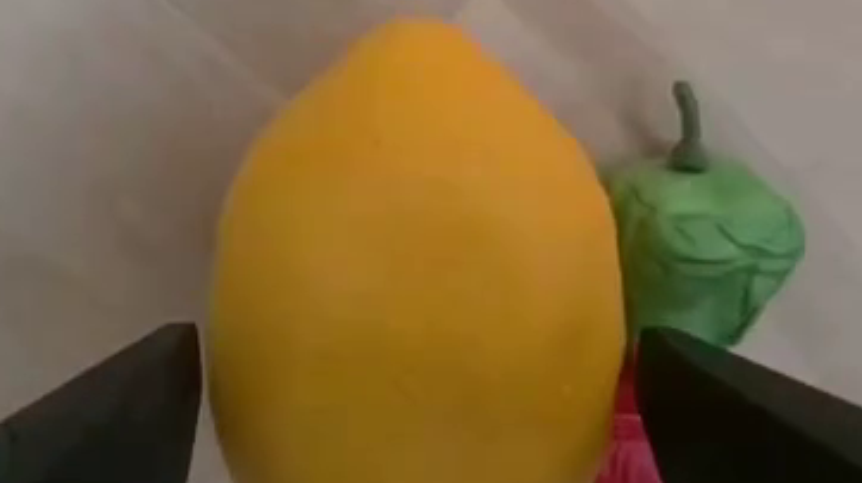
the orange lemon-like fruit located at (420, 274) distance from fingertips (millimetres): 28
